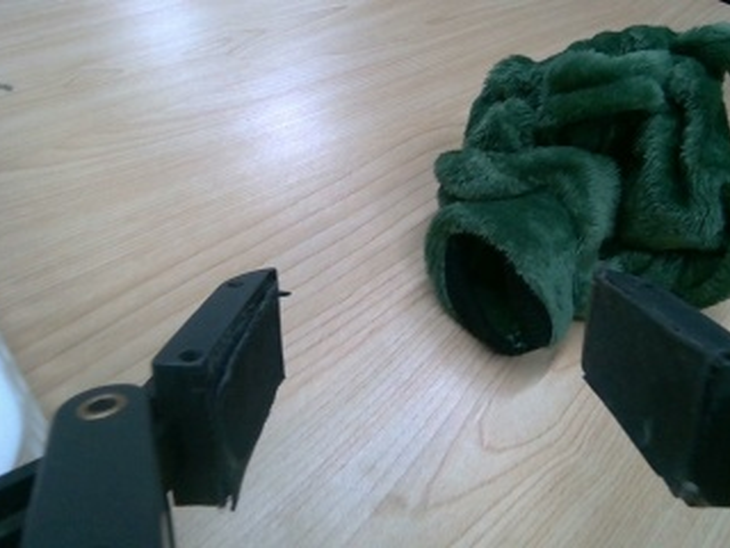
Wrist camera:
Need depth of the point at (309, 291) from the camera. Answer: Approx. 20.0 centimetres
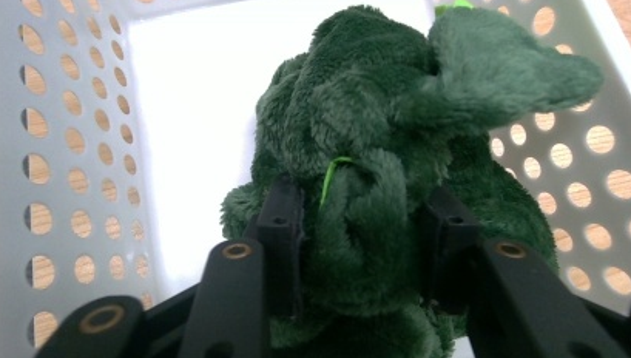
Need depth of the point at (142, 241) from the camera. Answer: Approx. 13.6 centimetres
